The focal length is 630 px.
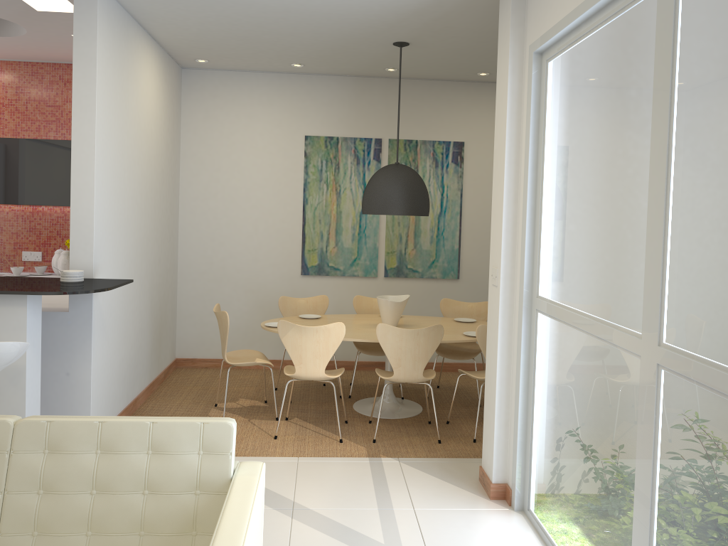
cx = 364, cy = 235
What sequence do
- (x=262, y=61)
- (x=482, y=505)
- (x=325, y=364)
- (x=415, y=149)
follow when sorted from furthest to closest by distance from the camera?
(x=415, y=149)
(x=262, y=61)
(x=325, y=364)
(x=482, y=505)

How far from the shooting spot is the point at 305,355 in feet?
15.4

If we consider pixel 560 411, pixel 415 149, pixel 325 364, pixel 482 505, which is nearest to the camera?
pixel 560 411

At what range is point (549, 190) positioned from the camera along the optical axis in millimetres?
3441

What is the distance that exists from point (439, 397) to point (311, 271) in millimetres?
1922

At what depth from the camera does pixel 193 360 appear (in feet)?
22.2

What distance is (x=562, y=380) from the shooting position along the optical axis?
3171 millimetres

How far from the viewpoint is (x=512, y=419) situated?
3.76m

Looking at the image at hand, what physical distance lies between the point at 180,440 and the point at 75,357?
2.36m

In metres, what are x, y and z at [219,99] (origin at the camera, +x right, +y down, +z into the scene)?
(-1.54, -1.45, 6.70)

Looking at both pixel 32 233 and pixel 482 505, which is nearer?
pixel 482 505

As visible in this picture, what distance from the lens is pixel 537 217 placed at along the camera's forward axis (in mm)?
3574

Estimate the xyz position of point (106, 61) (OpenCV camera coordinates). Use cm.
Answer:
(-179, -121, 437)

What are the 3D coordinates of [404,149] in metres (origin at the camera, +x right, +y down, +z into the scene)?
(0.44, -0.93, 6.82)

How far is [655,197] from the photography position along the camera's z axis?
2315 mm

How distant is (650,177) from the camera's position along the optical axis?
92.7 inches

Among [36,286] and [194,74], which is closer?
[36,286]

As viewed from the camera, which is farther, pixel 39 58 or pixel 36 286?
pixel 39 58

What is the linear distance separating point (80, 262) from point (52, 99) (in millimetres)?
3149

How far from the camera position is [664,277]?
225cm

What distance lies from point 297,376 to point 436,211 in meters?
2.82

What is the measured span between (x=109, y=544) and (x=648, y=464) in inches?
76.4

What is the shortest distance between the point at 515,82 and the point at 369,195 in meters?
1.91
